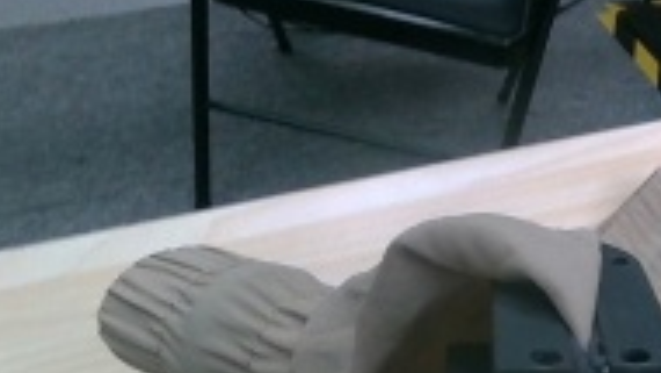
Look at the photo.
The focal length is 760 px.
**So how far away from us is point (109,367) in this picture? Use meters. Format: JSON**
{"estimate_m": 0.314}

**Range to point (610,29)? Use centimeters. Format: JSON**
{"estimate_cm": 167.9}

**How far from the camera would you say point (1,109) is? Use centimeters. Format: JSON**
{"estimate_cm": 134.4}

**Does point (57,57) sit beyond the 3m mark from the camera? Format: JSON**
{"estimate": false}

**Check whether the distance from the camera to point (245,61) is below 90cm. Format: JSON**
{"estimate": false}

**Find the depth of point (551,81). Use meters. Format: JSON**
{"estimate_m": 1.539}

